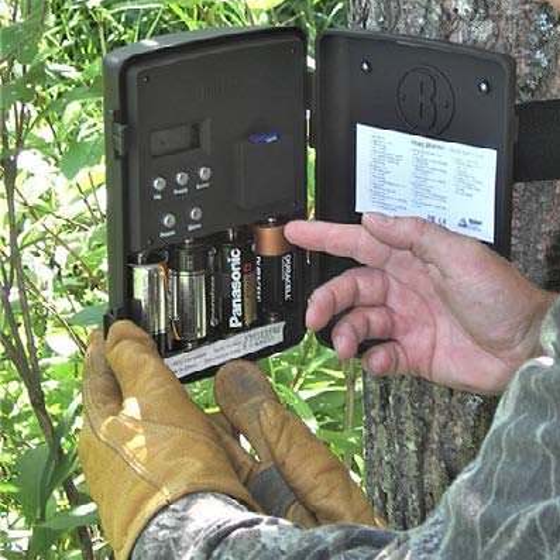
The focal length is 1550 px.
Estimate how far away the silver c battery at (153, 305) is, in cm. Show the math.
Endpoints: (158, 255), (163, 355)
Physical size ~ 12.6 cm
Size in pixels = sqrt((163 - 158)**2 + (355 - 255)**2) = 100 px
Depth = focal length * physical size / size in pixels = 1550 * 12.6 / 100 = 195.3 cm
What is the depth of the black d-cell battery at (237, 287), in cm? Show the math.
Endpoints: (235, 229), (238, 332)
Physical size ~ 13.7 cm
Size in pixels = sqrt((238 - 235)**2 + (332 - 229)**2) = 103 px
Depth = focal length * physical size / size in pixels = 1550 * 13.7 / 103 = 206.2 cm
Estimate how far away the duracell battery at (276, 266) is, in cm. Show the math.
Endpoints: (272, 221), (278, 321)
Physical size ~ 13.6 cm
Size in pixels = sqrt((278 - 272)**2 + (321 - 221)**2) = 100 px
Depth = focal length * physical size / size in pixels = 1550 * 13.6 / 100 = 210.8 cm
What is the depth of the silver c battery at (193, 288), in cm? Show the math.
Endpoints: (190, 243), (190, 345)
Physical size ~ 13.2 cm
Size in pixels = 345 - 243 = 102 px
Depth = focal length * physical size / size in pixels = 1550 * 13.2 / 102 = 200.6 cm
